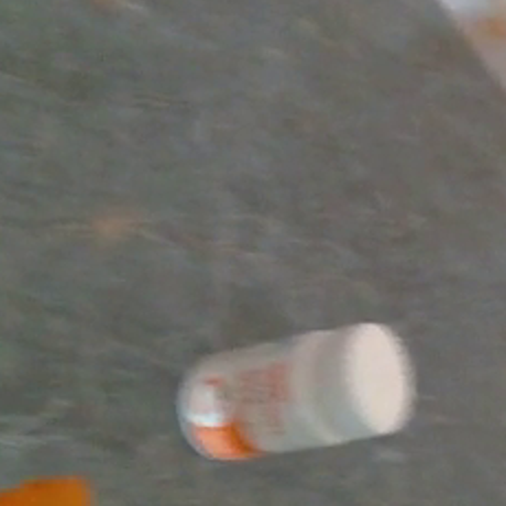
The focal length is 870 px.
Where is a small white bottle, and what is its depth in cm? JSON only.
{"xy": [324, 388], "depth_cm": 30.6}
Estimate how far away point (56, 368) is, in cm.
29.9
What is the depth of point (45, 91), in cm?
32.4
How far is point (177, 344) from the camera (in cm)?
35.0
